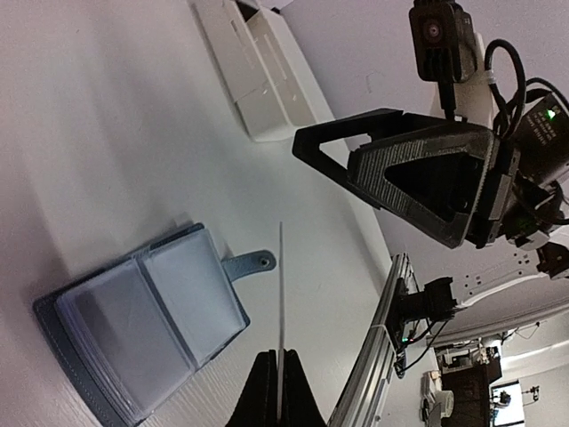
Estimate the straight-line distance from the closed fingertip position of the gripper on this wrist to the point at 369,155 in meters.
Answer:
0.086

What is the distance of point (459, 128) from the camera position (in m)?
0.123

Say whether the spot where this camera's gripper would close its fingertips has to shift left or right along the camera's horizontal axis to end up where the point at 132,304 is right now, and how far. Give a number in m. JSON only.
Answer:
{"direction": "left", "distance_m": 0.096}

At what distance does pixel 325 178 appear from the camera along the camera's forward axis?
53.4cm

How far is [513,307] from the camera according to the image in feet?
2.116

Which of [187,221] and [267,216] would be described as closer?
[187,221]

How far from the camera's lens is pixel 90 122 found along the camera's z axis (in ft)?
0.668

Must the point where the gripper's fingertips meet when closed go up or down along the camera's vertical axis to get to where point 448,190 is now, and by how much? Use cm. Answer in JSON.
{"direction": "up", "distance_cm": 6.2}

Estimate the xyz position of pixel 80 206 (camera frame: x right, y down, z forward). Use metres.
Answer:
(-0.136, -0.001, 0.182)

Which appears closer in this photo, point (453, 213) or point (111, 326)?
point (453, 213)

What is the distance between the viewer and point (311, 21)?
68.9 centimetres

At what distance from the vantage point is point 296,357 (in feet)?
0.285

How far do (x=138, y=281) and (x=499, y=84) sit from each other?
0.769 meters

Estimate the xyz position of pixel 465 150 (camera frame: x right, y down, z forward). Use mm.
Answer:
(89, -27, 121)

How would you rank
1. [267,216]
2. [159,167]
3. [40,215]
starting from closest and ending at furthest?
[40,215] < [159,167] < [267,216]

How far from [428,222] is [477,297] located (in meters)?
0.496

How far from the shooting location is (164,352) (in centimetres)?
18.6

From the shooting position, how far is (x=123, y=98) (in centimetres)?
23.6

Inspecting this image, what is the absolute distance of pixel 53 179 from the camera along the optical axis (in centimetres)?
16.9

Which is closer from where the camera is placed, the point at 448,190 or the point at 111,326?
the point at 448,190

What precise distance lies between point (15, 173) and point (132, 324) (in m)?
0.128

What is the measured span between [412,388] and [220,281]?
608 mm

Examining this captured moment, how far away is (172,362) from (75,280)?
0.289 feet

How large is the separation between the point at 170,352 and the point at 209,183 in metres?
0.165

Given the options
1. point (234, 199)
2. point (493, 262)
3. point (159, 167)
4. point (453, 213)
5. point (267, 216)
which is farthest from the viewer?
point (493, 262)

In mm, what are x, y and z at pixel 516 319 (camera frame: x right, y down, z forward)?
(682, 315, 635)

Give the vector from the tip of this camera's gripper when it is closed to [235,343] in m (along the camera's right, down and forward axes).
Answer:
(-0.037, 0.069, 0.162)
